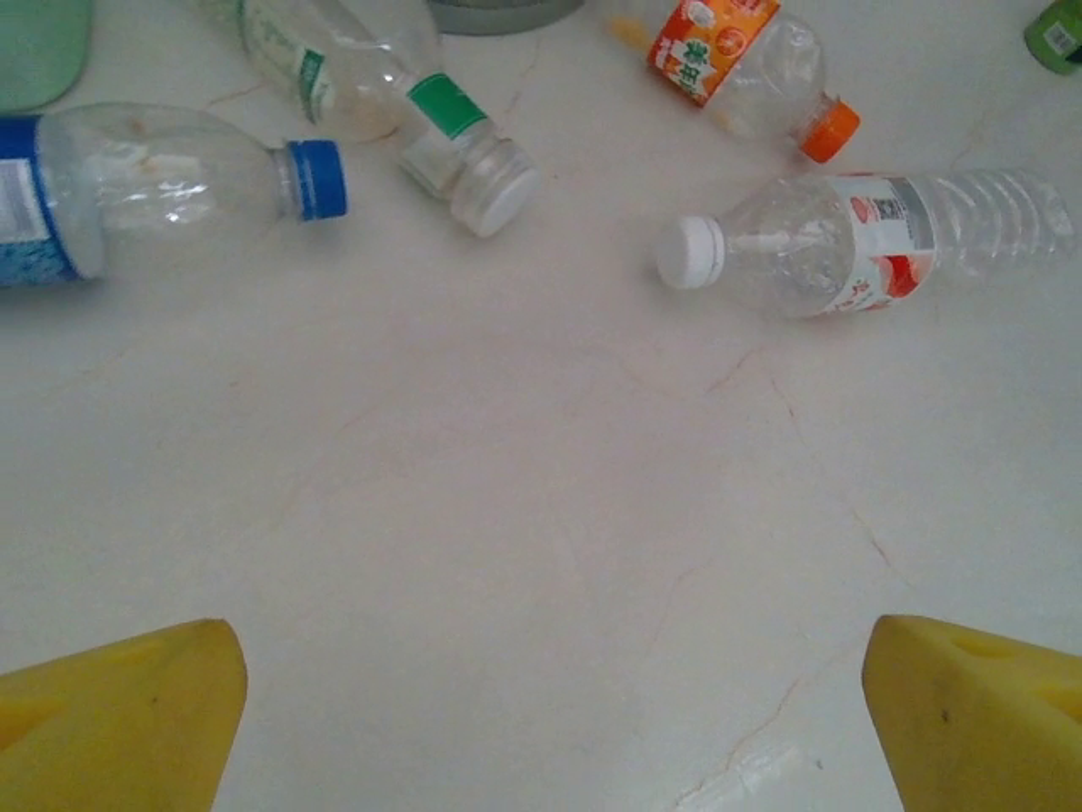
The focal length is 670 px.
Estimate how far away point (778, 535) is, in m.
0.299
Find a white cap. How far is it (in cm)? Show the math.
Pixel: (688, 249)
Edge pixels: (689, 217), (689, 288)
Size in pixels = 288 - 217 = 71 px
Actual size: about 3.0 cm
Depth = focal length * actual size / size in pixels = 670 * 3.0 / 71 = 28.3 cm
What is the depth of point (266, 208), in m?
0.257
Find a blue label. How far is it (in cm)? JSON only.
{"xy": [31, 249], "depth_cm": 21.4}
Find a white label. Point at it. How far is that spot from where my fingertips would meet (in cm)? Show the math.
Where the fingertips would meet: pixel (553, 652), depth: about 9.4 cm
White label: pixel (885, 207), depth: about 29.7 cm
Forward = object depth - fingertip depth = 29.7 - 9.4 = 20.3 cm
Right of the fingertips: about 15.3 cm
Down from the fingertips: about -12.4 cm
Straight-line distance = sqrt(forward^2 + right^2 + down^2) = sqrt(20.3^2 + 15.3^2 + (-12.4)^2) = 28.3 cm
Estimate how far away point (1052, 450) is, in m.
0.360
